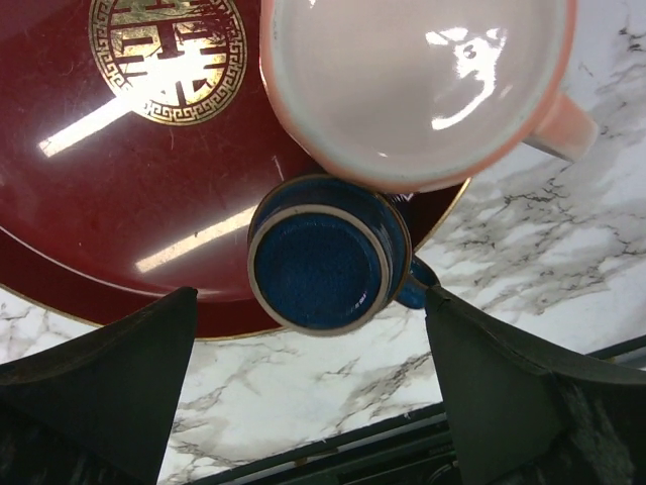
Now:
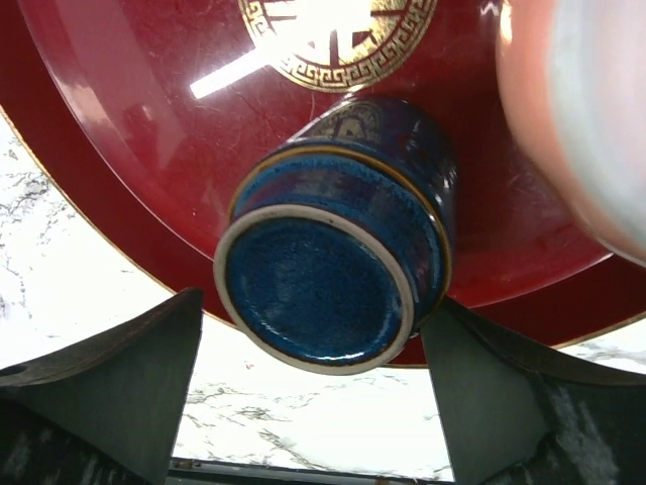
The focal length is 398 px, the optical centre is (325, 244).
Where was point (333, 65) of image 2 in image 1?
[182, 105]
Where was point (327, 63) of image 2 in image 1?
[177, 104]
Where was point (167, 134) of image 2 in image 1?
[44, 177]
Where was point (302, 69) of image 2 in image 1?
[158, 110]
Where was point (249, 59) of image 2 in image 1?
[112, 106]
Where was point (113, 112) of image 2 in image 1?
out of view
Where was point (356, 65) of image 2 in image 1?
[200, 103]
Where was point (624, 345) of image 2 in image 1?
hidden
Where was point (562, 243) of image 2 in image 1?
hidden
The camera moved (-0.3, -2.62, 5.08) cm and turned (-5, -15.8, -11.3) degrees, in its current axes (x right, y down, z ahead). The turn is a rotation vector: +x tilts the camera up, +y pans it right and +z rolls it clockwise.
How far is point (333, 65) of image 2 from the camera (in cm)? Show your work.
In image 1: (182, 105)
Lens distortion: small
Without the rotation = (182, 105) rotated by (5, 15.8, 11.3) degrees = (326, 58)
Disparity in x = 326 - 333 = -7 px, too small to triangulate
Depth ≈ 14.3 cm
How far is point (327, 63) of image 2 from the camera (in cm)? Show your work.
In image 1: (177, 104)
Lens distortion: small
Without the rotation = (177, 104) rotated by (5, 15.8, 11.3) degrees = (322, 57)
Disparity in y = 57 - 63 = -6 px, too small to triangulate
Depth ≈ 14.3 cm
